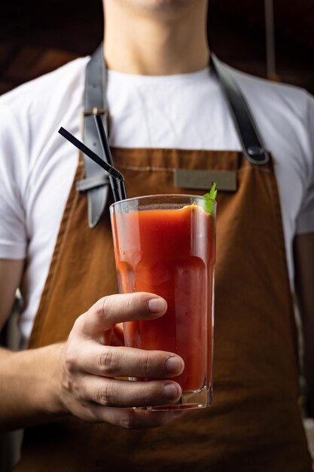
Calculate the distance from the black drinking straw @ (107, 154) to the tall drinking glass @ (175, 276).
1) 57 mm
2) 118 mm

2)

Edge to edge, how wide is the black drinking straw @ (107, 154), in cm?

0.5 cm

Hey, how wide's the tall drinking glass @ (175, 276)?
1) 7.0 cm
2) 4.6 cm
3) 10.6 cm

1)

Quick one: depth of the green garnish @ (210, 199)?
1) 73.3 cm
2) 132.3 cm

1)

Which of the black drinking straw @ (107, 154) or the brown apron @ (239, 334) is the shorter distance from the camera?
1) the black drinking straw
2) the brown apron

1)

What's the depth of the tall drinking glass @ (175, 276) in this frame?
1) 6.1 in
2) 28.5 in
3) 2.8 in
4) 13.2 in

2)

